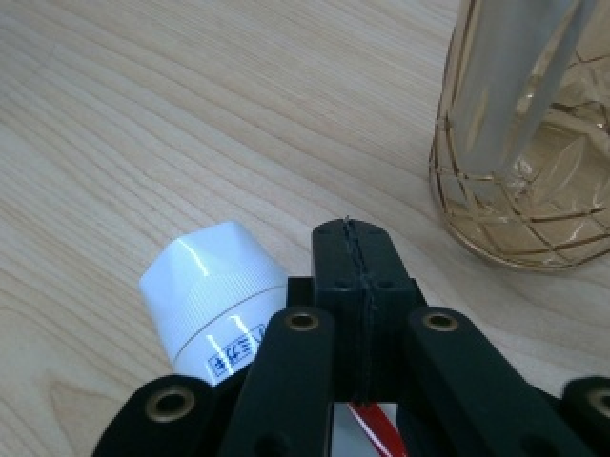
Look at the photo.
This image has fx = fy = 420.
1. Estimate the true distance between the surface at [54, 187] and the surface at [35, 362]. Reply in plain English.
Somewhere around 74 mm.
2. Work out how far the surface at [54, 187] is from the camera's viewpoint. Reply in plain English.
Maybe 174 mm.
3. From this vantage point, how far off is the surface at [35, 362]? Reply in plain English.
The depth is 136 mm.
4. From this vantage point, how far off is the surface at [397, 105]? Reply in plain English.
Looks like 177 mm.
5. What's the distance from my viewpoint to the surface at [58, 19]? Reply in plain English.
Approximately 238 mm.
